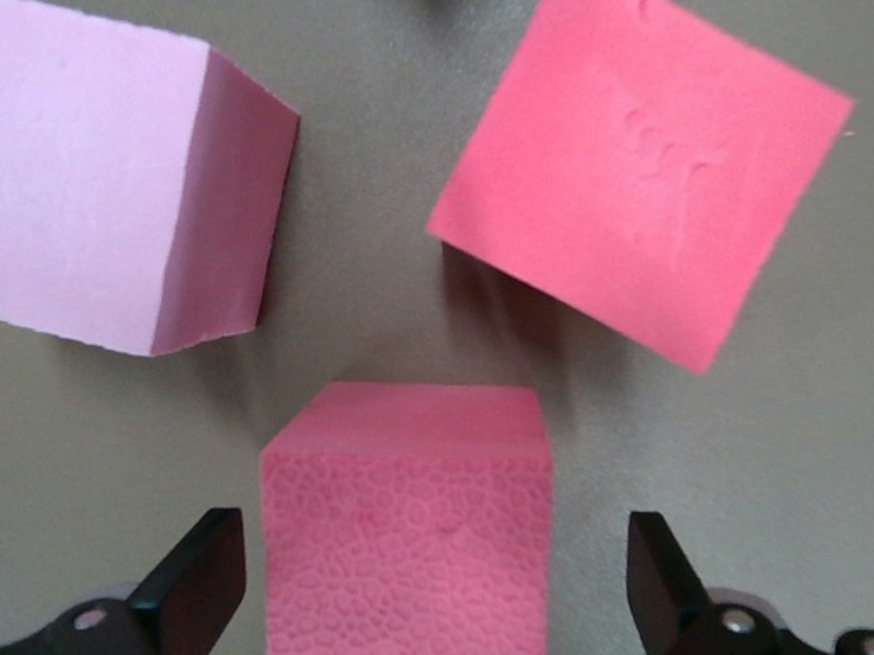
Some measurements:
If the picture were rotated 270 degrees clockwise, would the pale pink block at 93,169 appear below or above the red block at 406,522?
below
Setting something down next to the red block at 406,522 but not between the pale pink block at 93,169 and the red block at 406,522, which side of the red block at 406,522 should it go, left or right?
right
